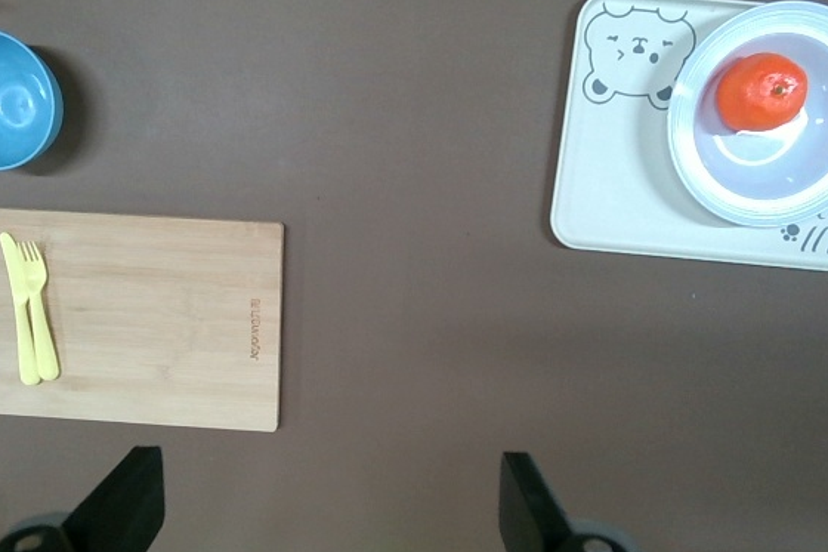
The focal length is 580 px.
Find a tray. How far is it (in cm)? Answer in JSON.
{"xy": [621, 200], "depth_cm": 61.6}
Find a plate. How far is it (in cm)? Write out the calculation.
Pixel: (772, 178)
Opposite edges: (751, 9), (751, 225)
Size in the image = 225 - 9 = 216 px
Actual size ≈ 21.9 cm
Depth = focal length × actual size / size in the image = 580 × 21.9 / 216 = 58.8 cm
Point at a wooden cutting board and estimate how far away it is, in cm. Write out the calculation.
Pixel: (164, 305)
Opposite edges: (123, 420), (134, 216)
Size in the image = √((134 - 123)² + (420 - 216)²) = 204 px
Actual size ≈ 23.5 cm
Depth = focal length × actual size / size in the image = 580 × 23.5 / 204 = 66.8 cm
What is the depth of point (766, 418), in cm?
65.7
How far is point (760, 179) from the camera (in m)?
0.61
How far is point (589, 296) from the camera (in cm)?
63.7
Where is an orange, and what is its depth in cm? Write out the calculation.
Pixel: (763, 91)
Opposite edges: (761, 54), (761, 130)
Size in the image = 130 - 54 = 76 px
Actual size ≈ 7.4 cm
Depth = focal length × actual size / size in the image = 580 × 7.4 / 76 = 56.5 cm
